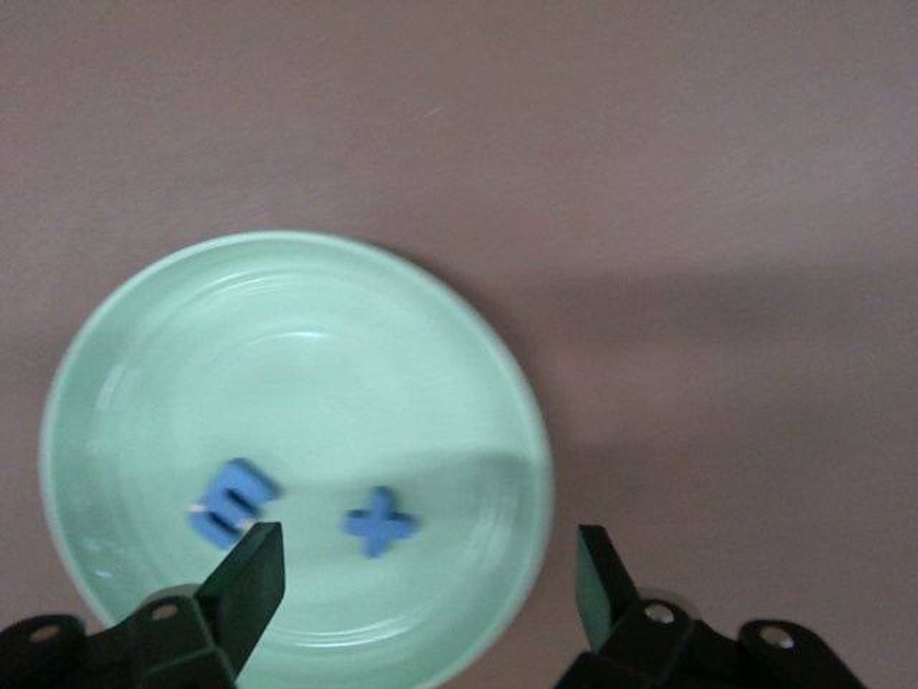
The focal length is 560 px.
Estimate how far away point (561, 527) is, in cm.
24.3
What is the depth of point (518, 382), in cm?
20.3
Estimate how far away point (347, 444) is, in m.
0.236
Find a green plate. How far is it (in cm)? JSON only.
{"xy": [287, 345], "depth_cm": 23.0}
